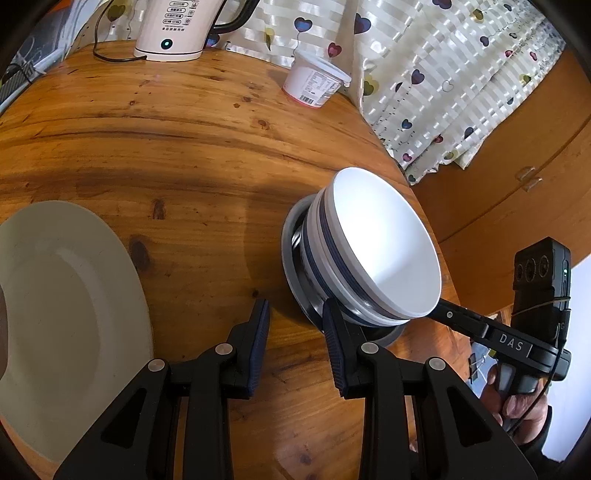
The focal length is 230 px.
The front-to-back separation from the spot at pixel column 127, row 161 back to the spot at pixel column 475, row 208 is five hundred ninety-two millimetres.
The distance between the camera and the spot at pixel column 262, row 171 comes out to two hundred twenty millimetres.
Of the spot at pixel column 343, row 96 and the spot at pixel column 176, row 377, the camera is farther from the spot at pixel column 343, row 96.
